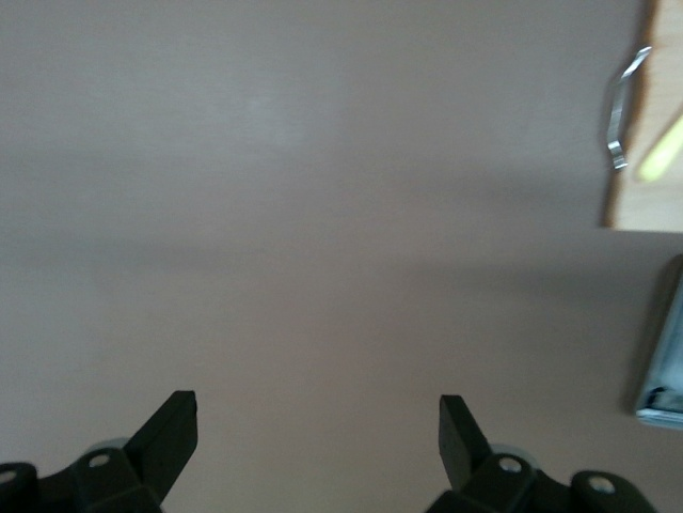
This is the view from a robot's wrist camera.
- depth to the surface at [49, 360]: 53 cm
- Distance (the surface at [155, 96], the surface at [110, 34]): 7 cm
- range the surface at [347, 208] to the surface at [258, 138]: 12 cm
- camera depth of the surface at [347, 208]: 46 cm
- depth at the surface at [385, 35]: 41 cm
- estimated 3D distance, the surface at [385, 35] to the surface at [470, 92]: 10 cm
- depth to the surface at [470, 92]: 42 cm
